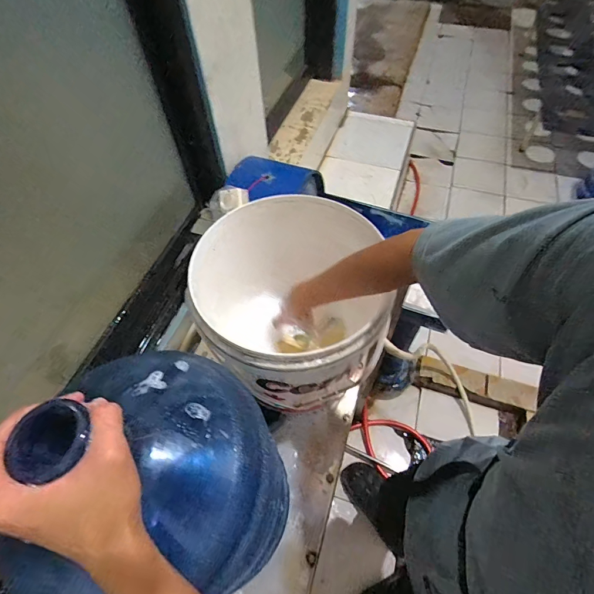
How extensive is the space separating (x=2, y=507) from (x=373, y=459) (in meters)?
1.235

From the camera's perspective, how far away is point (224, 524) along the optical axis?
423mm

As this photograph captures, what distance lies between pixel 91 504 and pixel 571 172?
275.2cm

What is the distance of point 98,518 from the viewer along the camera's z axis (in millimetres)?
235

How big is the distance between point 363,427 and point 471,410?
0.424 m

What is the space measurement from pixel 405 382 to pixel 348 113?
1.469 meters

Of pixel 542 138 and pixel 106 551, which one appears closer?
pixel 106 551

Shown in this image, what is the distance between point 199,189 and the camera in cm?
93.1

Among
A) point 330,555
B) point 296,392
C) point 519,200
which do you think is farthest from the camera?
point 519,200

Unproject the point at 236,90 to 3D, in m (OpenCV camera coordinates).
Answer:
(-0.144, -0.495, 0.860)

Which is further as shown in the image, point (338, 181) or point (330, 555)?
point (338, 181)

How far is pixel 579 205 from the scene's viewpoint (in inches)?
10.23

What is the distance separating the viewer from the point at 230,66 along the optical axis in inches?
31.17

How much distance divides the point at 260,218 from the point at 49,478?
50.1 cm

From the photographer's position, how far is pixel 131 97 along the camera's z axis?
0.746 metres

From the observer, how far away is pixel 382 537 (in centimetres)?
116.2

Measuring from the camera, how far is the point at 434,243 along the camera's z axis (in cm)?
38.6

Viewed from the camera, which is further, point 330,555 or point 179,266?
point 330,555

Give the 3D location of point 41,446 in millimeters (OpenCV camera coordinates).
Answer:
(-167, 98, 235)

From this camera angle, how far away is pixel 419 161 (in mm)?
2301

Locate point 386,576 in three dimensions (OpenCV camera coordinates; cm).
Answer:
(27.5, 85.8, 110.2)

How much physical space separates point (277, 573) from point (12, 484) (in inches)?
19.48

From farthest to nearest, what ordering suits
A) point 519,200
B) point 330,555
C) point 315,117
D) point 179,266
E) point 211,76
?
point 519,200
point 315,117
point 330,555
point 179,266
point 211,76
